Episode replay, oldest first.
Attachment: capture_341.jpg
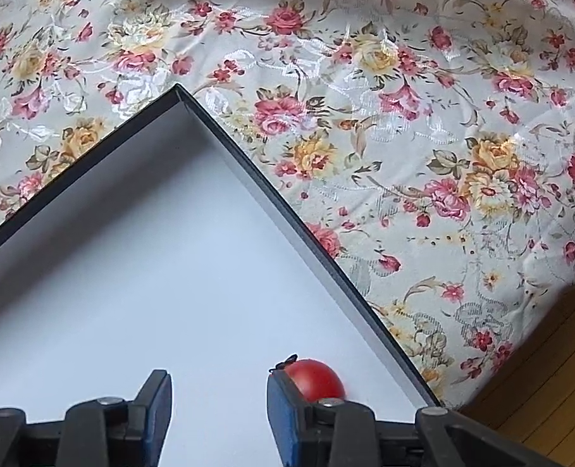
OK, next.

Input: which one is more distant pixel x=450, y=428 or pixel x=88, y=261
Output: Pixel x=88, y=261
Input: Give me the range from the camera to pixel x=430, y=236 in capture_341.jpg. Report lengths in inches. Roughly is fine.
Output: About 10 inches
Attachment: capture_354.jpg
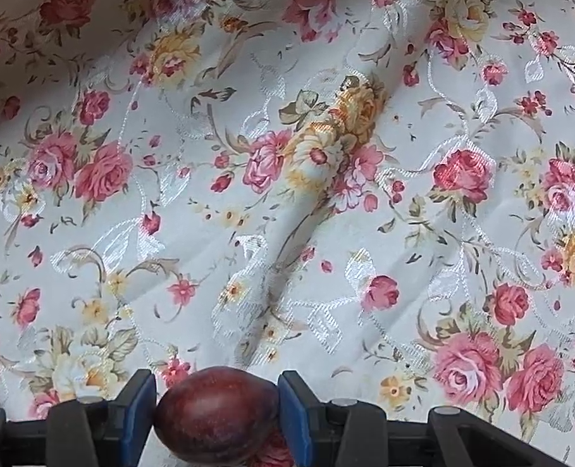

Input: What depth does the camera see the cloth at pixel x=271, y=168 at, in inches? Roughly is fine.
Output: About 7 inches
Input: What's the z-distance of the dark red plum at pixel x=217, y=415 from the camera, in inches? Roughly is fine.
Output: About 5 inches
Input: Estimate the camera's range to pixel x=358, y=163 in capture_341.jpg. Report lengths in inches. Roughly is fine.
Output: About 10 inches
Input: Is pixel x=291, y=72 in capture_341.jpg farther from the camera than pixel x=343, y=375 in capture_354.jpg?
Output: Yes
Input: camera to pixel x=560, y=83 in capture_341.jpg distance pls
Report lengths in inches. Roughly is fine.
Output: About 10 inches
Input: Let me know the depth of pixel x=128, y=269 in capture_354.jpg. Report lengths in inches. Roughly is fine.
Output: About 7 inches
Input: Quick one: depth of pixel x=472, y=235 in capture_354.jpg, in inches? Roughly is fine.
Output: About 7 inches
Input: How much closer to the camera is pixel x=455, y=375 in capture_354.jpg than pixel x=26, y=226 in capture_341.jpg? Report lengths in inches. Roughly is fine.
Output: 2 inches
